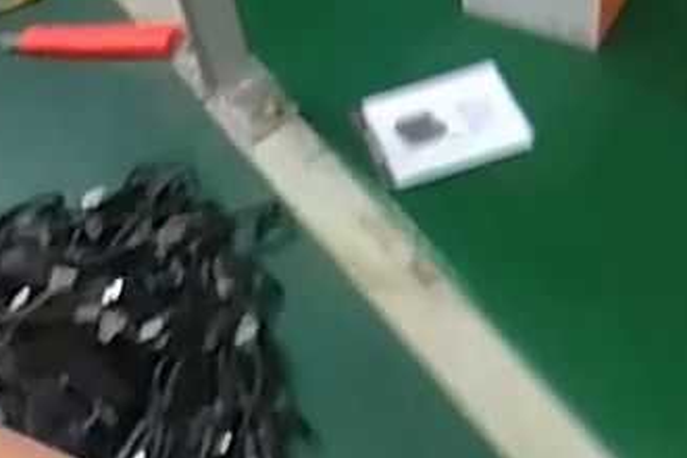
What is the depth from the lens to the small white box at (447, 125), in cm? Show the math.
Edges: (370, 150), (519, 104)
Real span across the line of sight: about 9.9 cm
Span in the image = sqrt((519 - 370)^2 + (150 - 104)^2) = 156 px
Focal length: about 1180 px
Depth = focal length * real span / span in the image = 1180 * 9.9 / 156 = 74.9 cm
